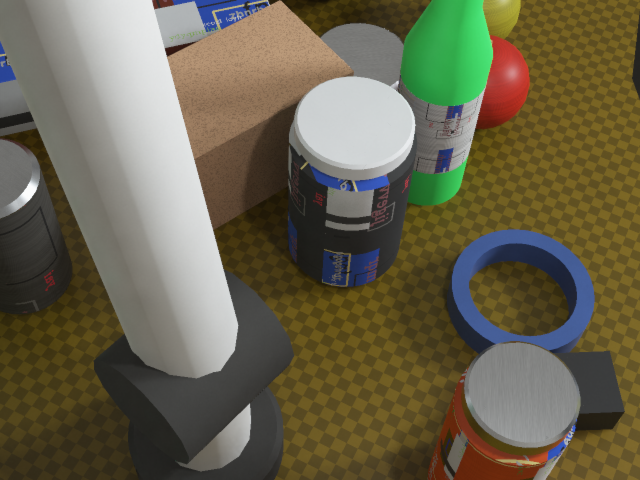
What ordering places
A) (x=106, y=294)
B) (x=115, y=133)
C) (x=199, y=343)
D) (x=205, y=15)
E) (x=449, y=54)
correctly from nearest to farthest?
(x=115, y=133)
(x=199, y=343)
(x=449, y=54)
(x=106, y=294)
(x=205, y=15)

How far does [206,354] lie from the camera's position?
491 millimetres

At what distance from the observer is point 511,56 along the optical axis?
756mm

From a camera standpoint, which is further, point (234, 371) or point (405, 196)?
point (405, 196)

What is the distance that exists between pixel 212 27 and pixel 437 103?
213mm

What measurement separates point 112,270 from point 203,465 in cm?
19.8

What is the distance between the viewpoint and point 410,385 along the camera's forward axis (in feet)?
2.206

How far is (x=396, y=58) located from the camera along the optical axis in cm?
79.4

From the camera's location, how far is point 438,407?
26.15 inches

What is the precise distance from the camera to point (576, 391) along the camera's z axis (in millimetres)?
517

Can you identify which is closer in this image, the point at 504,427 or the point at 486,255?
the point at 504,427

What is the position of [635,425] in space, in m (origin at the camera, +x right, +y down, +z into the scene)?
(0.212, 0.125, 0.661)

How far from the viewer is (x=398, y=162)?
0.611 meters

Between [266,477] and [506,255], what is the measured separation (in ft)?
0.814

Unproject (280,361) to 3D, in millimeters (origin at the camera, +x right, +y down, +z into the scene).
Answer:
(-22, 66, 535)

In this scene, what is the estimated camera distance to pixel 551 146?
2.605 ft

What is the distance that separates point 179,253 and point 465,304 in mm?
301
